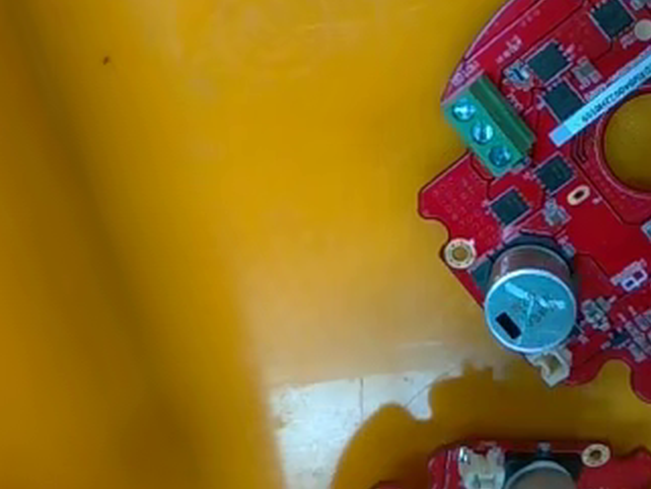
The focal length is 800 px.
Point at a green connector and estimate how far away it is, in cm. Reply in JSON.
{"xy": [481, 116], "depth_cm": 13.5}
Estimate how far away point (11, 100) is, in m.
0.149
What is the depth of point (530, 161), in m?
0.150
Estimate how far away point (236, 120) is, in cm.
15.8
